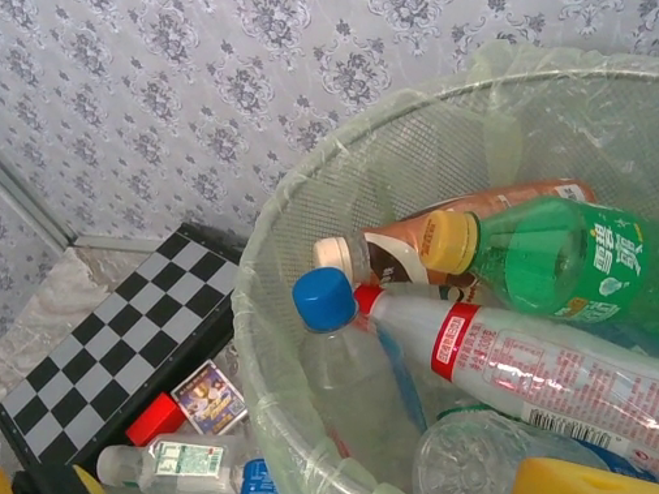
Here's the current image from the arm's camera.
1. In the picture, if the green bottle seen at (560,258) slid a little to the left, would the sideways gap between the green bottle seen at (560,258) and the yellow cap seen at (451,232) widen?
no
2. Which object has less sideways clearance from the picture's left border, the green bottle seen at (560,258) or the blue cap seen at (323,295)?
the blue cap
3. Would cropping away the left half of this picture keep the part of the bin seen at (534,112) in view?
yes
4. Which side of the frame, left or right, would you cut away to lose the blue cap seen at (323,295) while keeping the yellow cap seen at (451,232)?
left
